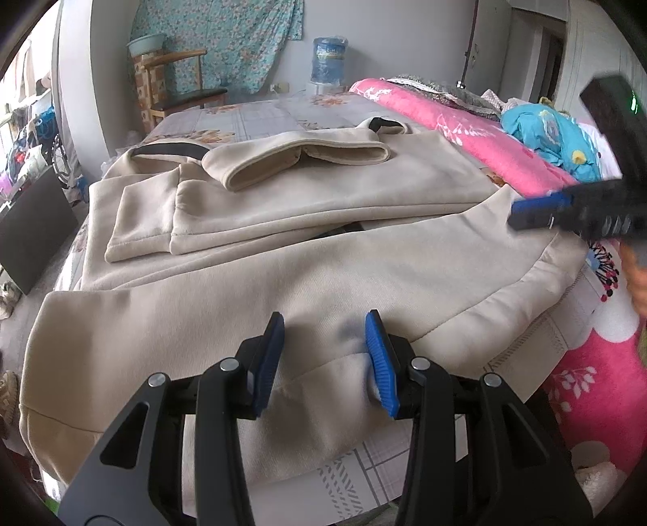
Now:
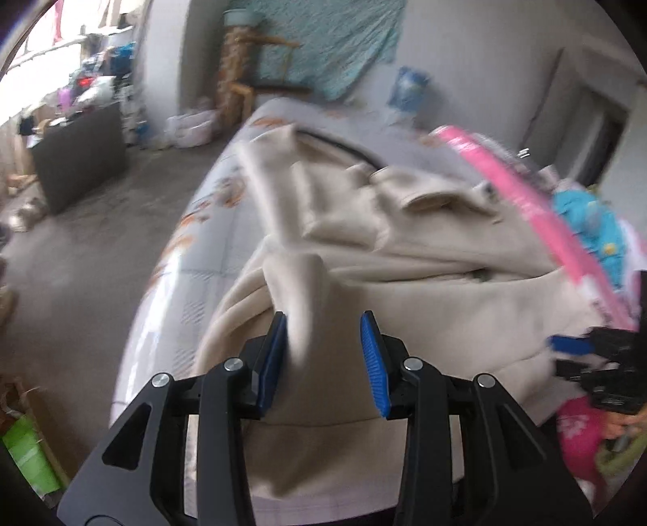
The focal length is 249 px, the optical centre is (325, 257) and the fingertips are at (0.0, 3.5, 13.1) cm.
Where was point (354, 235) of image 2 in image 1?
[144, 246]
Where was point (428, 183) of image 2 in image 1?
[263, 147]
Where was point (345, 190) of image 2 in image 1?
[160, 196]
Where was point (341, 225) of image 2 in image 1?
[134, 240]
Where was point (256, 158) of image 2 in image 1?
[97, 196]
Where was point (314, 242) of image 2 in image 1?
[117, 265]
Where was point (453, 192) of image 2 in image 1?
[295, 144]
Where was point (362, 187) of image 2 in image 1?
[179, 184]
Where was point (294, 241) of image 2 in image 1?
[97, 272]
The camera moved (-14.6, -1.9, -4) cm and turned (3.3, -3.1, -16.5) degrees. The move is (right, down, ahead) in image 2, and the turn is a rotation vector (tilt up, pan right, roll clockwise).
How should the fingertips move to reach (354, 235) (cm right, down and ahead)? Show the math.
Match in image 1: (144, 246)
Lens distortion: too large to triangulate
Estimated depth ≈ 20.1 cm
Right of the camera = (x - centre x) · depth / focal length = (354 - 325) · 20.1 / 249 = 2.3 cm
Down from the camera = (y - centre y) · depth / focal length = (235 - 257) · 20.1 / 249 = -1.8 cm
Offset = (right, down, depth) - fingertips = (2.3, -1.8, 20.1) - (0.0, 3.5, 13.1) = (2.3, -5.3, 7.0) cm
Is that point where the fingertips would close? no
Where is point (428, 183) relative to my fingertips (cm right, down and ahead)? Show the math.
Match in image 1: (263, 147)
Lens distortion: too large to triangulate
Estimated depth ≈ 27.9 cm
Right of the camera ≈ 12.7 cm
Down from the camera ≈ -9.1 cm
Offset = (right, down, depth) - fingertips = (12.7, -9.1, 27.9) - (0.0, 3.5, 13.1) = (12.7, -12.6, 14.8) cm
Is that point where the fingertips would close? no
